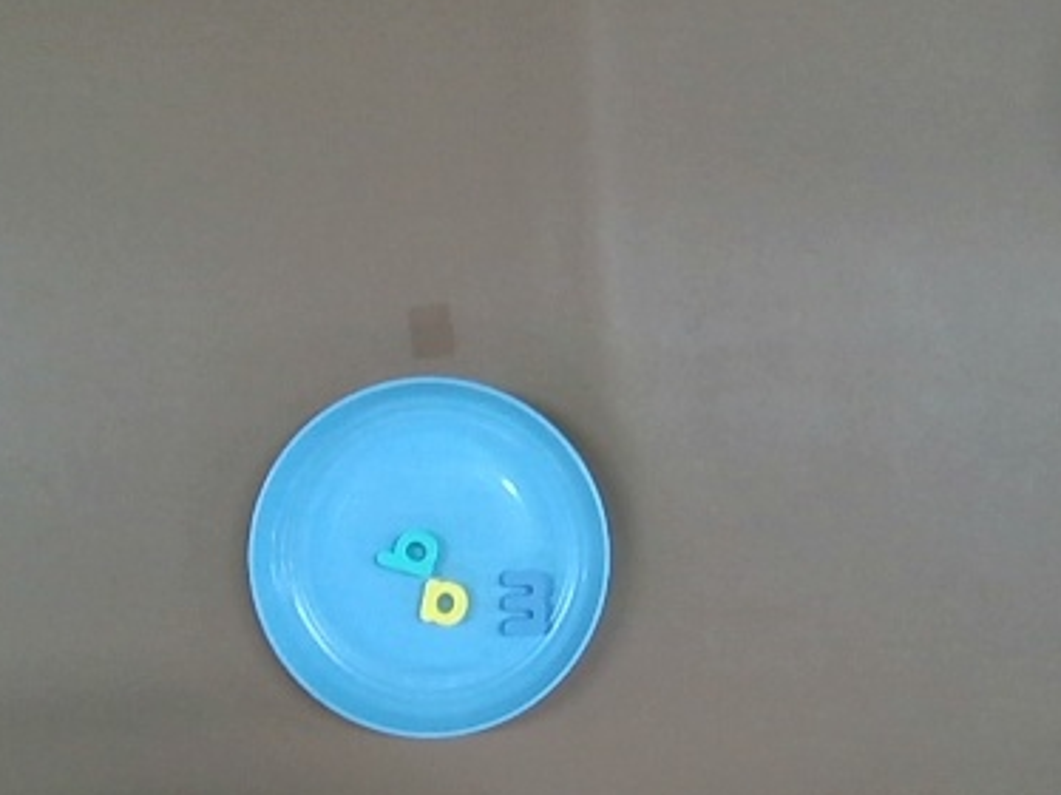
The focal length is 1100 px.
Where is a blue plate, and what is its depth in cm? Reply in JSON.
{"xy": [426, 540], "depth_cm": 61.9}
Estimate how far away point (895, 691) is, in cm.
63.2
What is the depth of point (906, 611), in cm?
63.1
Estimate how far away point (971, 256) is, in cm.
63.2
